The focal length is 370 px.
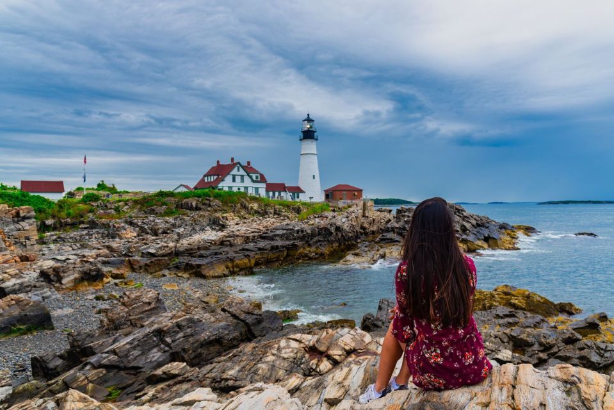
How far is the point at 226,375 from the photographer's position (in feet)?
25.1

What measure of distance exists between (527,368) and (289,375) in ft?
14.4

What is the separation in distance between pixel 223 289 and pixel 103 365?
1399cm

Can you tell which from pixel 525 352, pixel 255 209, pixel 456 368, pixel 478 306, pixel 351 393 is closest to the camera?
pixel 456 368

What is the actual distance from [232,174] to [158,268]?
4230 cm

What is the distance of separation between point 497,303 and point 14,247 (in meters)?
32.6

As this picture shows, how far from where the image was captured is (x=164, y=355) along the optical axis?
30.3ft

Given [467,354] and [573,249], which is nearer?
[467,354]

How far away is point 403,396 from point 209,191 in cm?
5313

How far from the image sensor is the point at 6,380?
30.8ft

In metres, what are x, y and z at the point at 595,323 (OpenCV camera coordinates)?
(10.07, 4.15, 12.95)

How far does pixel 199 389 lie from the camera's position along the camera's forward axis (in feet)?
22.0

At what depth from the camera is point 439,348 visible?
4156 mm

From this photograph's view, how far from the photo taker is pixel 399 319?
175 inches

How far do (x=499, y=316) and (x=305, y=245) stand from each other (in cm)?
2349

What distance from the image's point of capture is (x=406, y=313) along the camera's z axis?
435 centimetres

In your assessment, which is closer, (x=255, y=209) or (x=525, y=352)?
(x=525, y=352)

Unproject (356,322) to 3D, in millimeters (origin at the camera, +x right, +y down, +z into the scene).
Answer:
(2244, 5278, 16656)

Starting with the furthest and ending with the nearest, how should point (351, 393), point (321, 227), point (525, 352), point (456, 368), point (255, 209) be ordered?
point (255, 209), point (321, 227), point (525, 352), point (351, 393), point (456, 368)

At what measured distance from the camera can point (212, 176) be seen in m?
69.1

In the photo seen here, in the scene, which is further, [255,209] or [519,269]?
[255,209]

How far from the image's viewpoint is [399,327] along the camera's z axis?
449 cm

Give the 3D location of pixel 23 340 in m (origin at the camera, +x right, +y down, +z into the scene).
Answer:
(-9.05, 4.32, 11.83)
